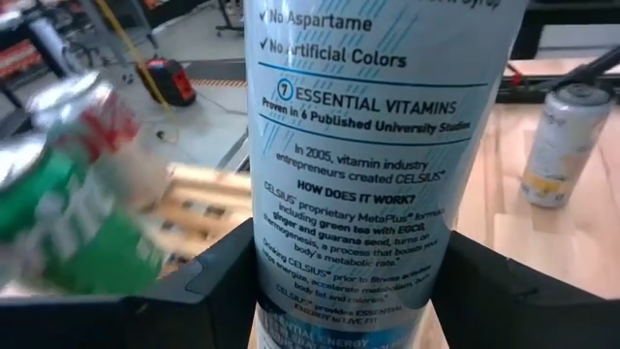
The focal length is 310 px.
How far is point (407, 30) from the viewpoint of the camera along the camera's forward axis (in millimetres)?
47

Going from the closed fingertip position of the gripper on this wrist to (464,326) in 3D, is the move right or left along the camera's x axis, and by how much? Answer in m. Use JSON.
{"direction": "right", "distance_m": 0.028}

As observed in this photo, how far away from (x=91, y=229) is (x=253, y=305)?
0.15 m

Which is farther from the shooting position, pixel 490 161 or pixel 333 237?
pixel 490 161

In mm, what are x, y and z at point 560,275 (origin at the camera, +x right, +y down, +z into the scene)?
(274, 109, 343)

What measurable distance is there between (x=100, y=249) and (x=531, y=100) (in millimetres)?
680

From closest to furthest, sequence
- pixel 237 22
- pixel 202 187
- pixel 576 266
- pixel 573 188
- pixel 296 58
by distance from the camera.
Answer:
pixel 296 58 < pixel 202 187 < pixel 576 266 < pixel 573 188 < pixel 237 22

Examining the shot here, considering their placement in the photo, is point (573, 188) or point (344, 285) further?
point (573, 188)

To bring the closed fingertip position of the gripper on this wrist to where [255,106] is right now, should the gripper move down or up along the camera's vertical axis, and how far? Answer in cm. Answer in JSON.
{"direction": "up", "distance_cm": 3.4}

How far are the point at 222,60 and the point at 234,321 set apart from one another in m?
3.89

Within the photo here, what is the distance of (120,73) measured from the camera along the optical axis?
3819 mm

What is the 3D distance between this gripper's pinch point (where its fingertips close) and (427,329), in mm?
289

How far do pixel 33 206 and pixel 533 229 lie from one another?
0.48 m

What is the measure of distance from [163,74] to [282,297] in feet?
10.11

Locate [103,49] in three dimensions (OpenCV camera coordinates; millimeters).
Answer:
(-2672, -1622, 3956)

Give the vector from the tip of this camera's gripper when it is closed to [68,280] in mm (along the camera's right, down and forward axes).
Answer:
(-157, 43, 76)

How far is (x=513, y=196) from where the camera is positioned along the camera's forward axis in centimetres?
43.2

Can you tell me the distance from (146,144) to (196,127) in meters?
2.45

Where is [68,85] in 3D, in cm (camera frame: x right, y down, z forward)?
(-20.1, -7.5, 25.6)

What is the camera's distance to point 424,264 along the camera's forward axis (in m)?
0.07

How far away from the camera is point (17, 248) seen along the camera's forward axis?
16.3cm

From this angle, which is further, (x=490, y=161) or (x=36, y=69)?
(x=36, y=69)

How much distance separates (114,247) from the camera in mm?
199

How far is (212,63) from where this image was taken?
358.2cm

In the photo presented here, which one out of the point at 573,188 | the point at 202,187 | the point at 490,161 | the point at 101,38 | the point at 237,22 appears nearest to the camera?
the point at 202,187

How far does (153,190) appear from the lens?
0.994ft

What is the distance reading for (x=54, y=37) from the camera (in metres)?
2.62
